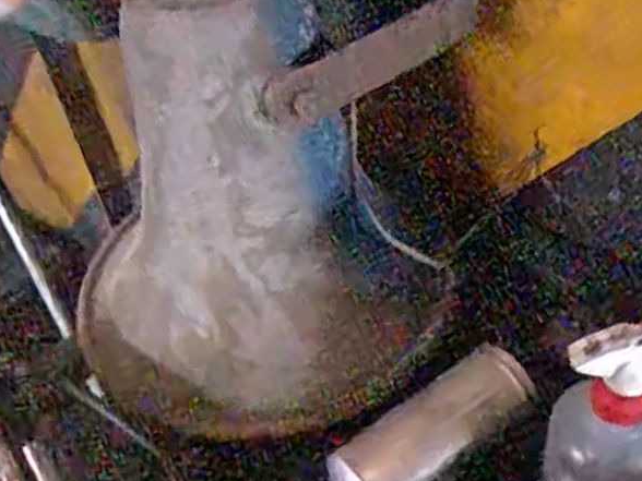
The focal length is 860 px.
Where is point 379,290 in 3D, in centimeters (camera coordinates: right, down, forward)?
(4.2, 3.6, 62.4)

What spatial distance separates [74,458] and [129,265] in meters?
0.143

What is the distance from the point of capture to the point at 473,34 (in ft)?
1.939

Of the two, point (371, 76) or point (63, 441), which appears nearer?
point (371, 76)

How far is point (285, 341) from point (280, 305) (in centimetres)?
2.7

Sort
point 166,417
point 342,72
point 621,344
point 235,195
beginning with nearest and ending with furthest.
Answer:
point 621,344
point 342,72
point 235,195
point 166,417

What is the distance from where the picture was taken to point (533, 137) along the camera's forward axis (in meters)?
0.650

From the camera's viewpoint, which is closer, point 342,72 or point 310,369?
point 342,72

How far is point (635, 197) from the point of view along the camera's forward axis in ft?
1.909

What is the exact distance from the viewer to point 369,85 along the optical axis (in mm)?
548

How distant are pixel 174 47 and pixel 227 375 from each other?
24.2 centimetres

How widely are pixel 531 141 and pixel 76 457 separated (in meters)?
0.410

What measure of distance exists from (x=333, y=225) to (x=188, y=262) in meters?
0.112

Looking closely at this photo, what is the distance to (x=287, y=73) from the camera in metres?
0.509

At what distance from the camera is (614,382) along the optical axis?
1.434 ft

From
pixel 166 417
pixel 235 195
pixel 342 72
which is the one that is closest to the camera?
pixel 342 72

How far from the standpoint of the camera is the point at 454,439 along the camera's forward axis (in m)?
0.552

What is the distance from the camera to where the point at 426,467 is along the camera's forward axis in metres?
0.544

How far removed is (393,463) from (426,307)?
0.124 metres

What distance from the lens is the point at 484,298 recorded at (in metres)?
0.623

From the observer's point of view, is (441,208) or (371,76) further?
(441,208)

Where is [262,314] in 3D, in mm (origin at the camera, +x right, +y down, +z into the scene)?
(-42, 53, 624)

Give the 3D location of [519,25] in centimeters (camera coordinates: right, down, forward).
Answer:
(13.9, -15.1, 59.1)
